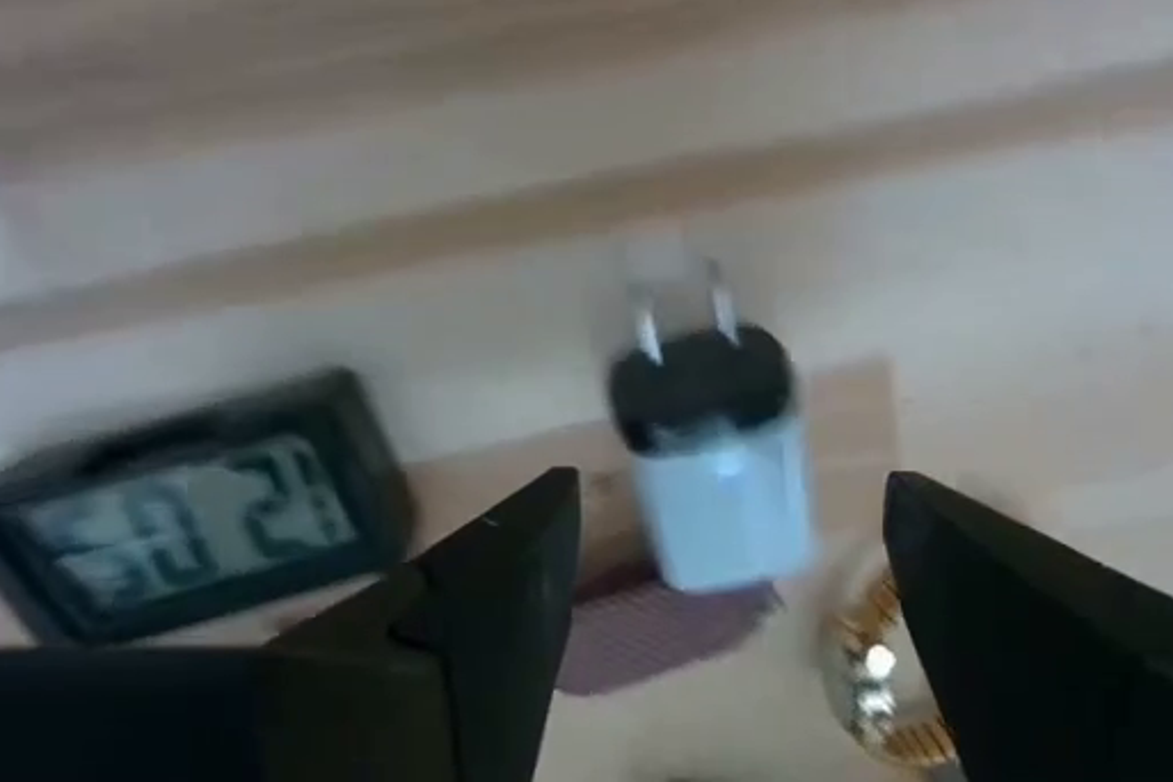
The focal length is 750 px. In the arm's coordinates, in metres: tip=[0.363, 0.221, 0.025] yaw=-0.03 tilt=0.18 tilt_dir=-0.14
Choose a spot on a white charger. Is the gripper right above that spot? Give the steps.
White charger: at (709, 453)
Where the gripper would land: (728, 485)
Offset right in the image ≈ -0.002 m
Offset up in the image ≈ 0.006 m
Image right, in the arm's axes = (cos(yaw), sin(yaw)) = (cos(-0.03), sin(-0.03)) = (1.000, -0.030)
Image up, in the arm's axes = (-sin(yaw), cos(yaw)) = (0.030, 1.000)
Move = offset right · image right + offset up · image up = -0.002 · (1.000, -0.030) + 0.006 · (0.030, 1.000) = (-0.002, 0.006) m
Target = tip + move = (0.363, 0.221) + (-0.002, 0.006) = (0.361, 0.227) m
Distance to move = √((-0.002)² + 0.006²) = 0.006 m
Lined up (within 0.02 m)? 0.006 < 0.02, so yes
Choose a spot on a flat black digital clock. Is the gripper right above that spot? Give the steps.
Flat black digital clock: at (184, 527)
Where the gripper would land: (728, 485)
Offset right in the image ≈ -0.086 m
Offset up in the image ≈ -0.010 m
Image right, in the arm's axes = (cos(yaw), sin(yaw)) = (cos(-0.03), sin(-0.03)) = (1.000, -0.030)
Image up, in the arm's axes = (-sin(yaw), cos(yaw)) = (0.030, 1.000)
Move = offset right · image right + offset up · image up = -0.086 · (1.000, -0.030) + (-0.010) · (0.030, 1.000) = (-0.086, -0.007) m
Target = tip + move = (0.363, 0.221) + (-0.086, -0.007) = (0.277, 0.214) m
Distance to move = √((-0.086)² + (-0.007)²) = 0.086 m
Lined up (within 0.02 m)? 0.086 ≥ 0.02, so no
